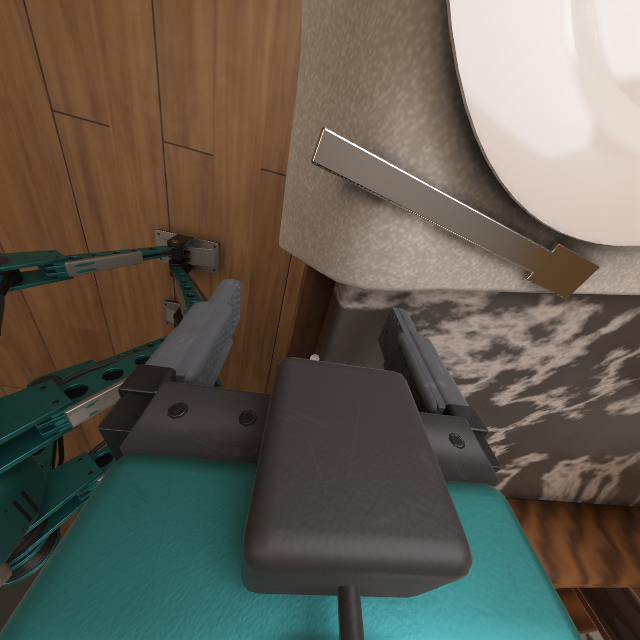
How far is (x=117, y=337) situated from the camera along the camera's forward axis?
1058 mm

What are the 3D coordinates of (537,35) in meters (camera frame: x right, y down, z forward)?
(0.081, -0.105, 0.090)

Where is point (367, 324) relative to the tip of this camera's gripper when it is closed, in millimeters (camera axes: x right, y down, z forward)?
(39, 8, 24)

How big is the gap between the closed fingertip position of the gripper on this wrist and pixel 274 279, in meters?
0.821

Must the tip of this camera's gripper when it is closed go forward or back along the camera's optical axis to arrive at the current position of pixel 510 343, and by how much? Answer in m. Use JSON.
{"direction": "forward", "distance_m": 0.040}

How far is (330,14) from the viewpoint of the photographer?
0.134 m

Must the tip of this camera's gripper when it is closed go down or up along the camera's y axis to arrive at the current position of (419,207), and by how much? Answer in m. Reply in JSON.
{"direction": "up", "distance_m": 0.054}

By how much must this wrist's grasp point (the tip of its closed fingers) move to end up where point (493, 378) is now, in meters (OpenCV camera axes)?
(0.161, 0.058, 0.062)

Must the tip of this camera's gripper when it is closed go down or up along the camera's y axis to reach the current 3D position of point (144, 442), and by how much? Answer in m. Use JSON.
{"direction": "down", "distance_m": 0.033}

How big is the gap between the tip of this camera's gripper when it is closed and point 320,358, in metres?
0.060

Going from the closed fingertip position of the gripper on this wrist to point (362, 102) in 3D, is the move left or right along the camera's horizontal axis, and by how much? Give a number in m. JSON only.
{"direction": "right", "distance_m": 0.025}

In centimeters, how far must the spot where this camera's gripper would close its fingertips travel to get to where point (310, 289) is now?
5.6

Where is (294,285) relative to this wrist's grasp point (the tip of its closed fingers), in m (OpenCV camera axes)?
(-0.098, -0.132, 0.805)

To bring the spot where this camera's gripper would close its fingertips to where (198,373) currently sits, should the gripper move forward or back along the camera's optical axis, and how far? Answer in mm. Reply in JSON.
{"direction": "back", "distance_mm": 69}

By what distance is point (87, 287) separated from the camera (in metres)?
0.930

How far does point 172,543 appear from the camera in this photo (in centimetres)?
4.2

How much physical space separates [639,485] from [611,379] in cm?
30.3

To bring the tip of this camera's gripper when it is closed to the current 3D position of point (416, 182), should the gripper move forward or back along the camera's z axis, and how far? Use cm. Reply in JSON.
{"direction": "back", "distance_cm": 3.9}

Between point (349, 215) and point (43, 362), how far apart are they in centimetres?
163.7

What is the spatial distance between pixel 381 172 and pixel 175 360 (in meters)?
0.122
